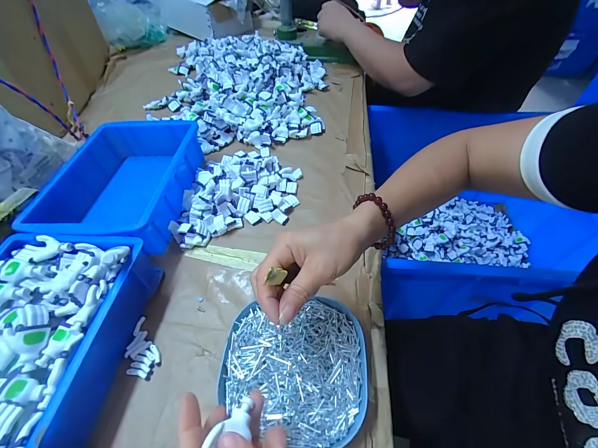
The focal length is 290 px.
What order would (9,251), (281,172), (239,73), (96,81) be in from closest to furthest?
1. (9,251)
2. (281,172)
3. (239,73)
4. (96,81)

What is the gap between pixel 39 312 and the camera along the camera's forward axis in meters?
0.289

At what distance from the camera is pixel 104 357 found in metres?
0.321

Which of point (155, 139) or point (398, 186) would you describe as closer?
point (398, 186)

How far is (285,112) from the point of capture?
0.614m

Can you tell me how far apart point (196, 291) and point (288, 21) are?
3.079 feet

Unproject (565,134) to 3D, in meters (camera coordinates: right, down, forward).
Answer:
(0.238, -0.080, 0.252)

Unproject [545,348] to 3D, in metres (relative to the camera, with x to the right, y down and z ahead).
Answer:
(0.307, 0.155, 0.357)

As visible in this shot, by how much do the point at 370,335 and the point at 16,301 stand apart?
0.393m

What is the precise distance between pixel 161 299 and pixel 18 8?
0.741 meters

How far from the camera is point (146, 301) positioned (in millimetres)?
367

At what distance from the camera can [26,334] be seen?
0.271 meters

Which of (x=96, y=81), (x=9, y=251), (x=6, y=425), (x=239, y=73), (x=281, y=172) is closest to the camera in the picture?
(x=6, y=425)

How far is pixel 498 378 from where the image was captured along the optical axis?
14.34 inches

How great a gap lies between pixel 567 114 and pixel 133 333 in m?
0.503

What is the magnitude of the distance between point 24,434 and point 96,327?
0.281 feet

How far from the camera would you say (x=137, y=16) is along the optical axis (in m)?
1.031

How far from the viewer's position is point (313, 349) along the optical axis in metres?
0.310

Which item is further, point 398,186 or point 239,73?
point 239,73

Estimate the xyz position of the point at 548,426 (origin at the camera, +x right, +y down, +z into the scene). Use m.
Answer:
(0.282, 0.229, 0.327)

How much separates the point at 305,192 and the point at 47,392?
38.7 cm

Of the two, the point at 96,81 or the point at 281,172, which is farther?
the point at 96,81

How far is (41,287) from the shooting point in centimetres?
32.8
